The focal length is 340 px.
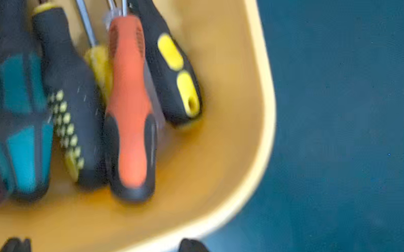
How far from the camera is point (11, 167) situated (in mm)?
147

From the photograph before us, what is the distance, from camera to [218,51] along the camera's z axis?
0.177 meters

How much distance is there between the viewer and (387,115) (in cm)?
28.7

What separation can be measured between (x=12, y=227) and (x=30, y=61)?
7.6 cm

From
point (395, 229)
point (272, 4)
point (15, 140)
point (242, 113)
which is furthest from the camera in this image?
point (395, 229)

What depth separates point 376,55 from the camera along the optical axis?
0.909 feet

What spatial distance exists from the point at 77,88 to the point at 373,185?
22.1 cm

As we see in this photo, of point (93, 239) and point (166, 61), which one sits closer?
point (93, 239)

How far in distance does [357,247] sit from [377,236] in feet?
0.060

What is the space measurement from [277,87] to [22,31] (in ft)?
0.541

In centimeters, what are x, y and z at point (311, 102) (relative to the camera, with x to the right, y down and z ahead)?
(6.9, -1.7, 25.8)

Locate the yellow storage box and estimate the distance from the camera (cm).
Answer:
[261, 100], 16.3 cm

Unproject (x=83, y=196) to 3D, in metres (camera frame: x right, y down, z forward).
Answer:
(-0.062, 0.035, 0.177)

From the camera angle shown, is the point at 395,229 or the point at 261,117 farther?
the point at 395,229

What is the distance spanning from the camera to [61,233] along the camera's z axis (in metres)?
0.154

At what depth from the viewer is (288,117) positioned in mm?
251

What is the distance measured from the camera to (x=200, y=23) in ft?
0.594

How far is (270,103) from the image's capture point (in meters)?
0.163
